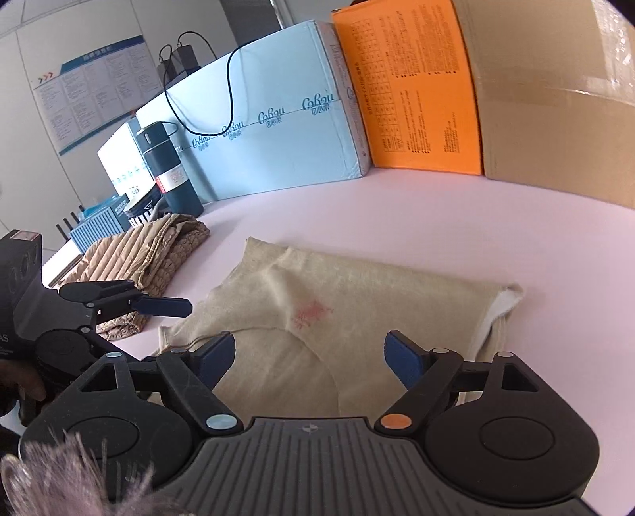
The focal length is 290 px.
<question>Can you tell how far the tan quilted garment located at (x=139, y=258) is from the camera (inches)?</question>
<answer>Close to 16.1 in.</answer>
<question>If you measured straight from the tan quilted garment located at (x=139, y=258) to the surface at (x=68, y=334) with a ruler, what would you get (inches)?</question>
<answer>It comes to 11.2 in.</answer>
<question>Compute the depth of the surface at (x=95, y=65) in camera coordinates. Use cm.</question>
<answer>151.7 cm or so.</answer>
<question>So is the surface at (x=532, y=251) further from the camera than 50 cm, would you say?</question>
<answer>no</answer>
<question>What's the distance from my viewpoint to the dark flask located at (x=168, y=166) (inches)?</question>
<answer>20.6 in.</answer>
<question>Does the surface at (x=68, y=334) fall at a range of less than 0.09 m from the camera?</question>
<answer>no</answer>
